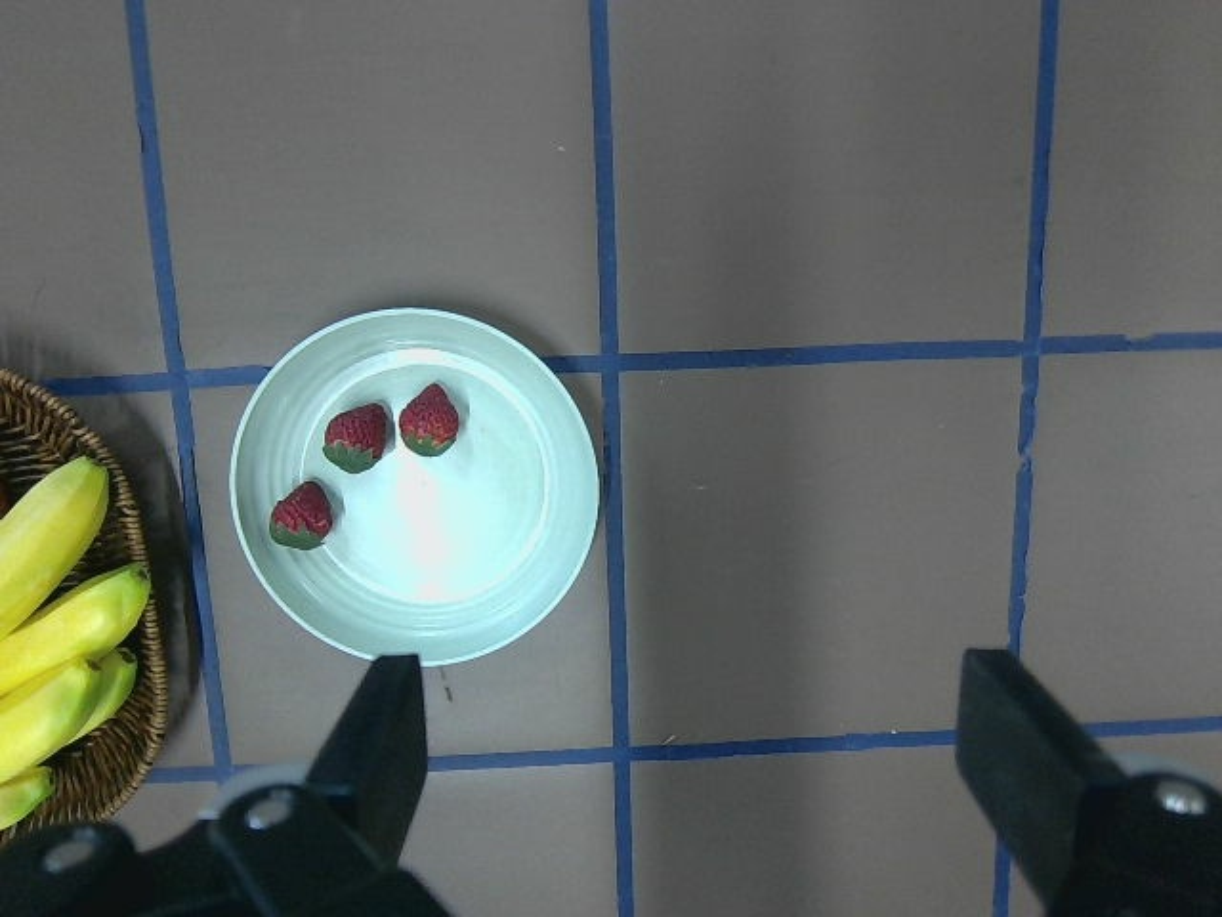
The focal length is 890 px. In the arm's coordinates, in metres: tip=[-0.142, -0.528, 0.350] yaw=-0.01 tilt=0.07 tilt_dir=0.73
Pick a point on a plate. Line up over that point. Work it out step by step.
Plate: at (505, 518)
Spot straight below the gripper: (628, 426)
Offset right in the image ≈ -0.071 m
Offset up in the image ≈ -0.051 m
Image right, in the arm's axes = (cos(yaw), sin(yaw)) = (cos(-0.01), sin(-0.01)) = (1.000, -0.010)
Image up, in the arm's axes = (-sin(yaw), cos(yaw)) = (0.010, 1.000)
Move = offset right · image right + offset up · image up = -0.071 · (1.000, -0.010) + (-0.051) · (0.010, 1.000) = (-0.072, -0.050) m
Target = tip + move = (-0.142, -0.528) + (-0.072, -0.050) = (-0.214, -0.578) m
Distance to move = √((-0.072)² + (-0.050)²) = 0.088 m
Already lined up (within 0.02 m)? 0.088 ≥ 0.02, so no
